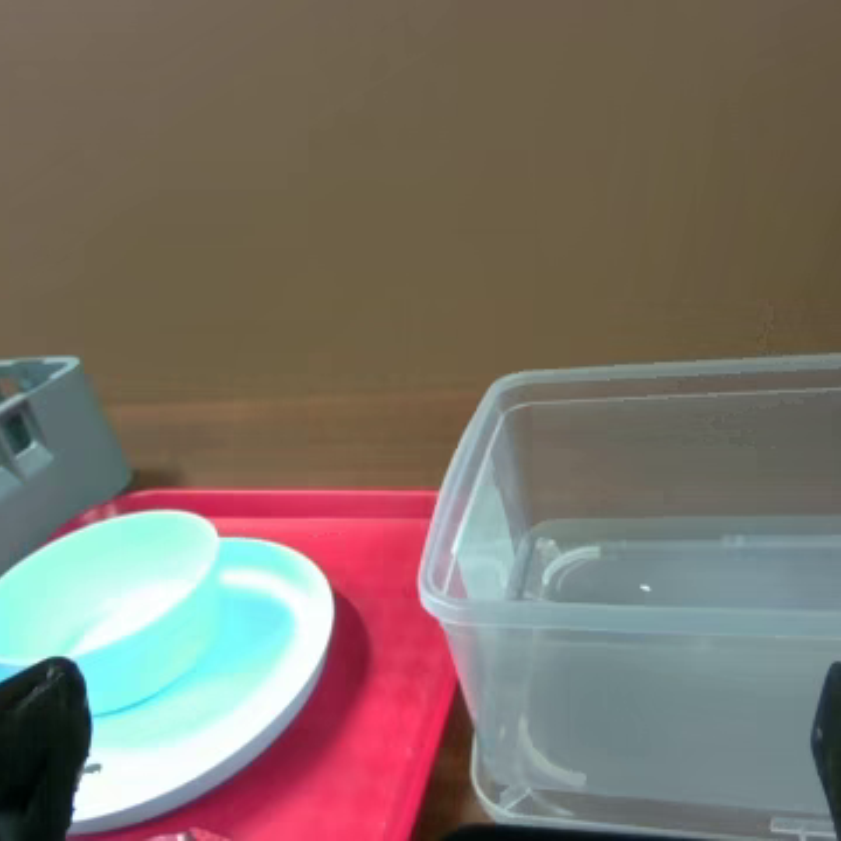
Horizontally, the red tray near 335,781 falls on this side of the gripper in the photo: left
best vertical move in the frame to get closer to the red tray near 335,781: down
